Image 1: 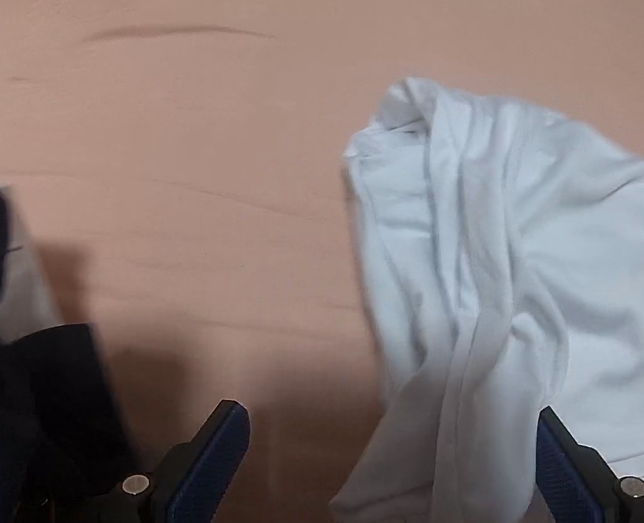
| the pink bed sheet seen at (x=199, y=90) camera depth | 21 centimeters |
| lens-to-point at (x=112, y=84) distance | 21 centimeters |
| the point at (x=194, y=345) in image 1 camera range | 16 centimeters |
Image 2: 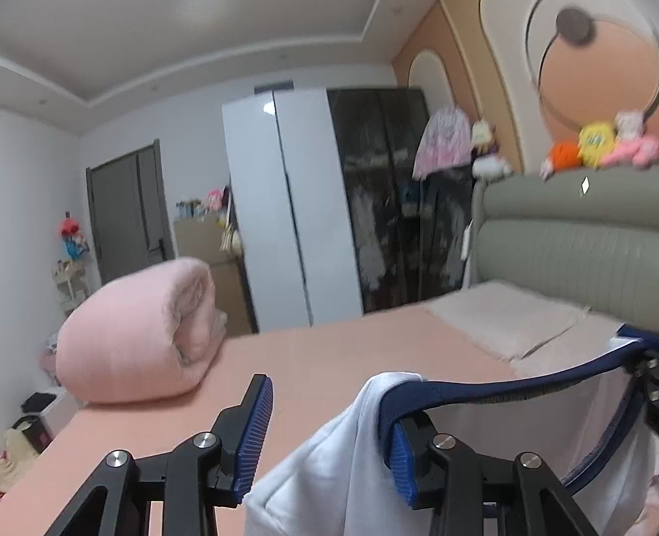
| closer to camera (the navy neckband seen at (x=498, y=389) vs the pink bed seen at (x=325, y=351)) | the navy neckband |
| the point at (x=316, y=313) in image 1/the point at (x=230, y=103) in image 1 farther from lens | the point at (x=230, y=103) in image 1 |
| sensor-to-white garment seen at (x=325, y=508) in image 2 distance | 11 centimeters |
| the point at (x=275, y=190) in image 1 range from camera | 19 centimeters |
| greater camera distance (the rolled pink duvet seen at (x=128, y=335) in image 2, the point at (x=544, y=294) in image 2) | the point at (x=544, y=294) in image 2 |
